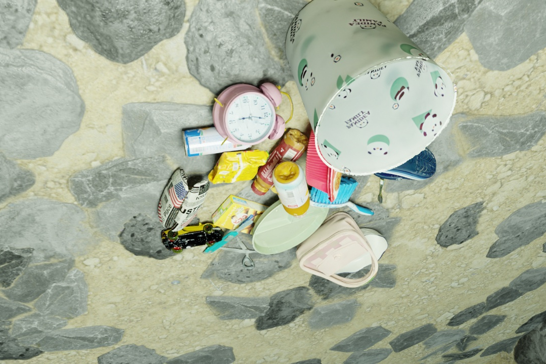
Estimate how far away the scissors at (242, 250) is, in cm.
130.9
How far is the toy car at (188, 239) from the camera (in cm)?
116.1
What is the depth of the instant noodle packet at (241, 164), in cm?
99.1
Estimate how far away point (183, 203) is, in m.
0.998
